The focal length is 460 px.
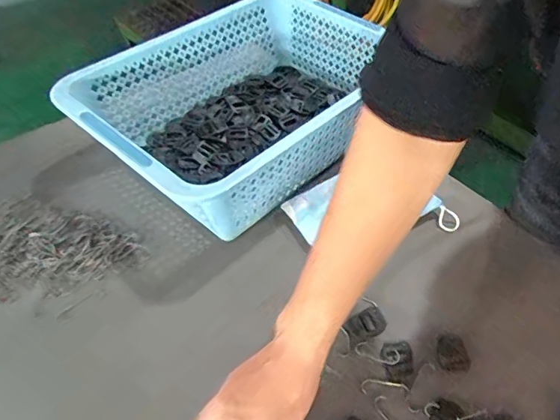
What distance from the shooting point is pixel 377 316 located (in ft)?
1.539

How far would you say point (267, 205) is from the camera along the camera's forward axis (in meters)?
0.570

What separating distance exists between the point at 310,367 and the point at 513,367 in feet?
0.714

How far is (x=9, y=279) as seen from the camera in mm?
559

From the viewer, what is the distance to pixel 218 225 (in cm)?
54.0

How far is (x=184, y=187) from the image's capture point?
0.467m

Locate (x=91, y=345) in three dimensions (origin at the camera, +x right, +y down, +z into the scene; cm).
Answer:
(-18.2, 13.6, 49.4)

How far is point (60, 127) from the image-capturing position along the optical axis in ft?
2.389

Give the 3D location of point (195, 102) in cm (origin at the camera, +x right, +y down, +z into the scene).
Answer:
(-11.9, -16.1, 73.5)

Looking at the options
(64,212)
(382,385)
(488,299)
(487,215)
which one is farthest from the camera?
(64,212)

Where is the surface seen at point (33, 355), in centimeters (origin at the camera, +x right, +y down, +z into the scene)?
(-23.2, 14.2, 49.0)

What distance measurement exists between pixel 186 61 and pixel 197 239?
0.282 meters

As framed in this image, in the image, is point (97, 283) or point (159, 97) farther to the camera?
point (159, 97)

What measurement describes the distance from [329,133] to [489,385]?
1.126 feet

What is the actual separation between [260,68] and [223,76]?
7.3 centimetres

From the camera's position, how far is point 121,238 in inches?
23.01

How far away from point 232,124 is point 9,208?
0.295 metres

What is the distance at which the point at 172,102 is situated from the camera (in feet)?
2.339

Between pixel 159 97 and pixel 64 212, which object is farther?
pixel 159 97

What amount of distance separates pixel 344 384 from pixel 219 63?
52.5 cm

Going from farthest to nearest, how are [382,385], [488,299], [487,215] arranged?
[487,215] → [488,299] → [382,385]

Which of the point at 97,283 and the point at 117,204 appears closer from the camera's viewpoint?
the point at 97,283

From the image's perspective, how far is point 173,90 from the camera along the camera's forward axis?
0.708 metres
